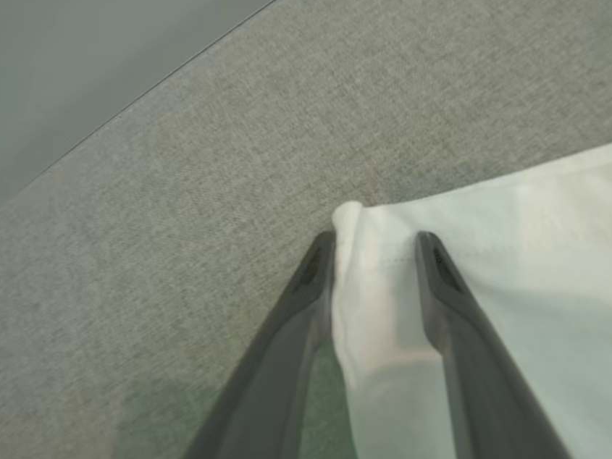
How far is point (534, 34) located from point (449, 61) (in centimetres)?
2.6

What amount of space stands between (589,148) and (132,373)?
144 millimetres

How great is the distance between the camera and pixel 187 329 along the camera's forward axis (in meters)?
0.109

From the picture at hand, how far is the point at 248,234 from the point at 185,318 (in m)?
0.030

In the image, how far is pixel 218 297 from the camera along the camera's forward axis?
107 millimetres

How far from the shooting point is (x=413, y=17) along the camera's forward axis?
10.6cm

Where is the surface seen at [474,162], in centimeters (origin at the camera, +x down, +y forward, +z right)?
(-1.9, 9.2, 4.7)

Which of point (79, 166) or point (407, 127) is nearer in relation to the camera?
point (407, 127)

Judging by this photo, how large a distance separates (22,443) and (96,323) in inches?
1.76

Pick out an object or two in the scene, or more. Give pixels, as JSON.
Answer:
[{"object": "white sleeve", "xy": [590, 264]}]

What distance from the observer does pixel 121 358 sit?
0.114 m

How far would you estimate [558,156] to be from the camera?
0.086 m

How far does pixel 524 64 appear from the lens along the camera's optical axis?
9.2cm

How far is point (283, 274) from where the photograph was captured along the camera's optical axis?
0.337 feet

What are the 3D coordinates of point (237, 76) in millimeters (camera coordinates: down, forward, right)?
(-51, 122, -23)

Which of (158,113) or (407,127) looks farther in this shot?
(158,113)

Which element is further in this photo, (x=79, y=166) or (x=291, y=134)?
(x=79, y=166)

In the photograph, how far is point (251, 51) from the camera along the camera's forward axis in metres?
0.124
